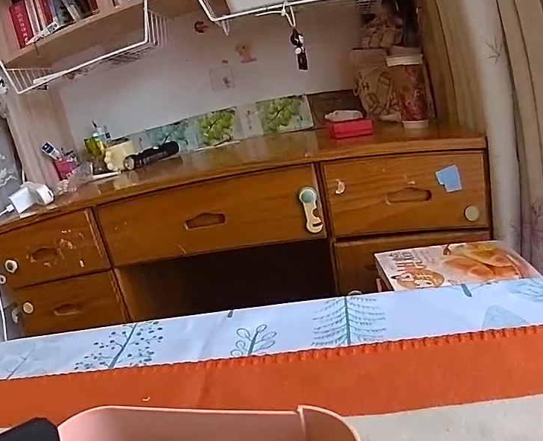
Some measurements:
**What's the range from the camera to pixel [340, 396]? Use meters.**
The camera is 0.281 m from pixel [340, 396].

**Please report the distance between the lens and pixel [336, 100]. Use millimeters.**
It's roughly 1358 mm from the lens.

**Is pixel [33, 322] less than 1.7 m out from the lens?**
Yes

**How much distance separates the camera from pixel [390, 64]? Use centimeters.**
Close to 101.6 cm.

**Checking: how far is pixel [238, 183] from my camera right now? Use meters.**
Depth: 0.918 m.

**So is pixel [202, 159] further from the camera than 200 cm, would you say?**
No

